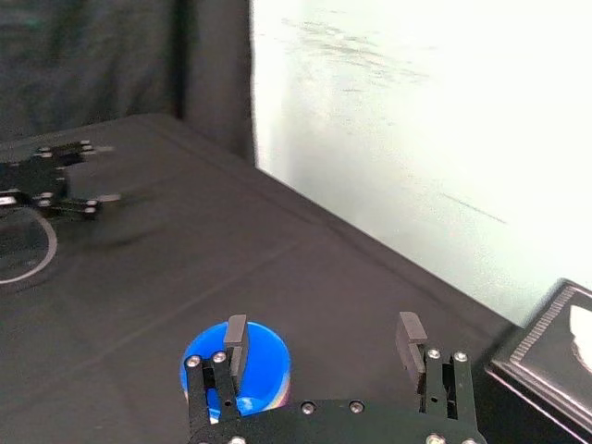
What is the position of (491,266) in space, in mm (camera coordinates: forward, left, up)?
(658, -349, -71)

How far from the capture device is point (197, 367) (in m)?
0.154

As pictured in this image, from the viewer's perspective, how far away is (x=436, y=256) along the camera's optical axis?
749 mm

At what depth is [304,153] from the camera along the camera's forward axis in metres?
0.959

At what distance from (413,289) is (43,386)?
37.6 cm

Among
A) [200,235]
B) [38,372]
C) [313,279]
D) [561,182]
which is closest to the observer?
[38,372]

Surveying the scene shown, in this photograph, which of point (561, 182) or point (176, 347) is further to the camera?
point (561, 182)

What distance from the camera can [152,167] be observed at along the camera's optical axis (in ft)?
2.085

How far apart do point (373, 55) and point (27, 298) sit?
666mm

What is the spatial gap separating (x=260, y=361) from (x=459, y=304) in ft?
0.809

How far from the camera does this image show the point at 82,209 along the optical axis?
14.92 inches

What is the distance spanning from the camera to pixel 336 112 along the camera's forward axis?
2.687 feet

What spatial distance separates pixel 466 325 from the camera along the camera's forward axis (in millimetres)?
381

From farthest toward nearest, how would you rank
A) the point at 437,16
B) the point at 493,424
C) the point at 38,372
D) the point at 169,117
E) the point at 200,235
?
the point at 169,117
the point at 437,16
the point at 200,235
the point at 38,372
the point at 493,424

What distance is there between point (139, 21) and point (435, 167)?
0.657m

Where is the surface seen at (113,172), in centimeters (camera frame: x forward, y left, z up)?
(61.9, 31.8, 9.5)

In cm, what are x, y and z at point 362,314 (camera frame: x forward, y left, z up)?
(38.9, -6.7, -9.3)

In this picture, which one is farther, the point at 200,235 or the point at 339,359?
the point at 200,235

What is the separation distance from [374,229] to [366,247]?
0.393 m

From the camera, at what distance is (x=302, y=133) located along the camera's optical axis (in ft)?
3.072

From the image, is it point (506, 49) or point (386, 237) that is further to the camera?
point (386, 237)

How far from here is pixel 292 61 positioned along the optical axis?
2.839 feet

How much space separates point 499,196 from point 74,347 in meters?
0.626
